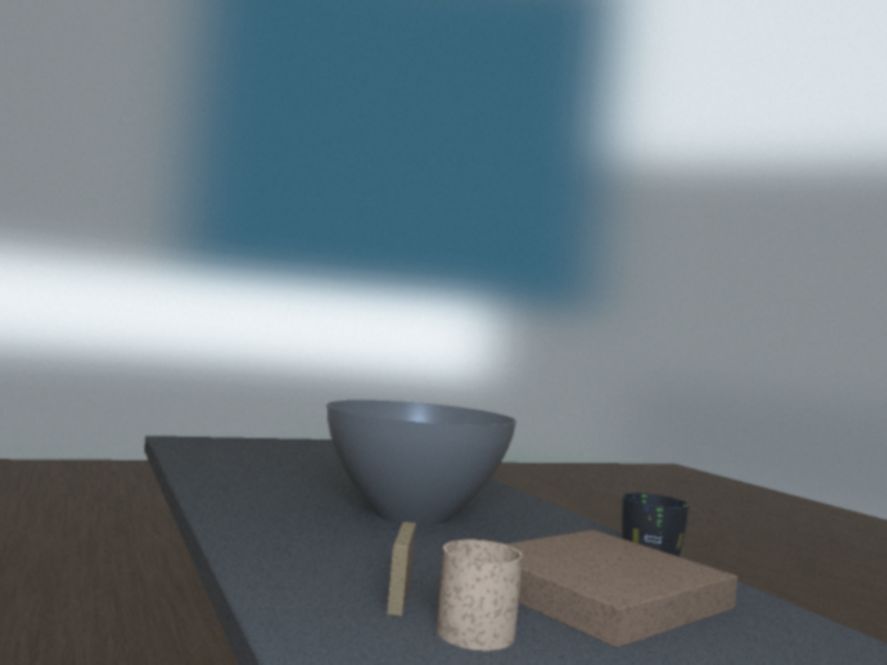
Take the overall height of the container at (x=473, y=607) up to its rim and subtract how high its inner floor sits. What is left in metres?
0.06 m
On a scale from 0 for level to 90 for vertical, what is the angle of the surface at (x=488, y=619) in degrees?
89 degrees
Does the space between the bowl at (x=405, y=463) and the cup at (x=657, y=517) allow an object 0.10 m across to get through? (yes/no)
yes
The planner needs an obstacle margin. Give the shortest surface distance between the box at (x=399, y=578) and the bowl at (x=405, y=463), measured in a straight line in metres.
0.15 m
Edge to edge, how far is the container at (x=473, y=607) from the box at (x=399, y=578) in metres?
0.03 m
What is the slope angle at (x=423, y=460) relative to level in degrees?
67 degrees
